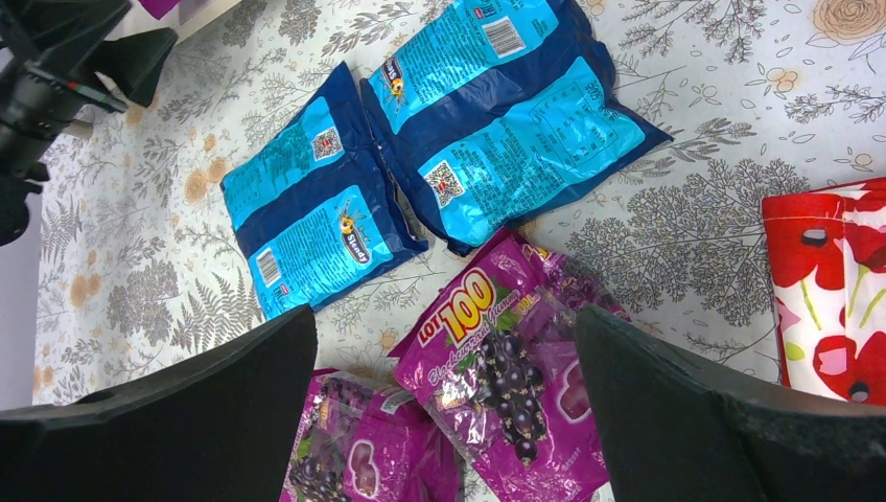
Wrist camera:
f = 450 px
Which side of the image would the purple bag at <487, 370> move toward on its way to the blue candy bag at <321, 230>, the left or the right?

left

Relative to the grape candy bag at <373, 454>, is the purple bag at <487, 370> up or down in the image?

up

In the image, is the grape candy bag at <373, 454> up or down from the blue candy bag at <321, 230>?

down

gripper right or left of the grape candy bag at <373, 454>?

right

After a forward step of 0.3 metres, would the gripper's fingertips sit short of the blue candy bag at <321, 230>?

no

